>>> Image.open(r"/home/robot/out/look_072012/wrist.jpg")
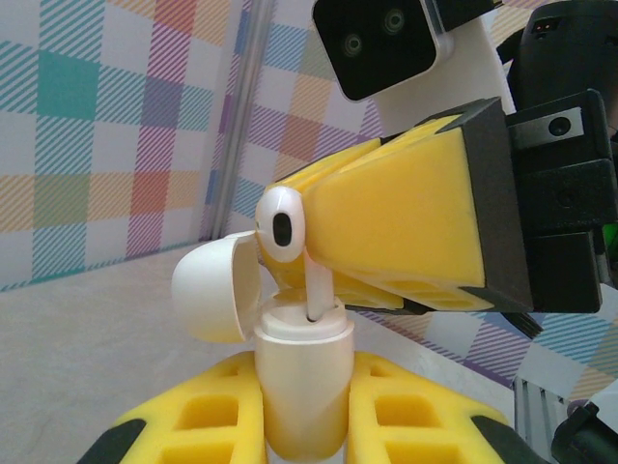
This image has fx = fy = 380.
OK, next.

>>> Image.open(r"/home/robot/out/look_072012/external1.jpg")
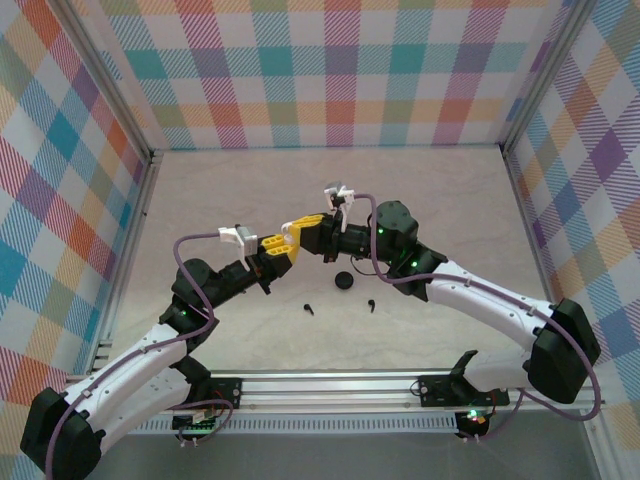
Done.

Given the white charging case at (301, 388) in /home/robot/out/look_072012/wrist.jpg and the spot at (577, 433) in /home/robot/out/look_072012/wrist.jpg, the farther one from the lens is the spot at (577, 433) in /home/robot/out/look_072012/wrist.jpg.
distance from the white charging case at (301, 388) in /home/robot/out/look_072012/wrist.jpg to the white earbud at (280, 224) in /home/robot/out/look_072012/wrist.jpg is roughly 3.0 cm
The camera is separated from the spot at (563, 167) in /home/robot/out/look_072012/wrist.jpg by 11.3 cm.
